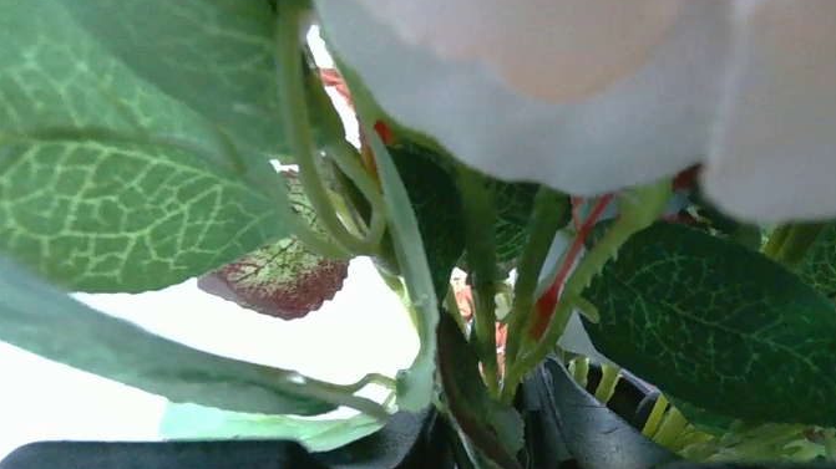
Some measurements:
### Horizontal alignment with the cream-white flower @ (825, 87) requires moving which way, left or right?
Right.

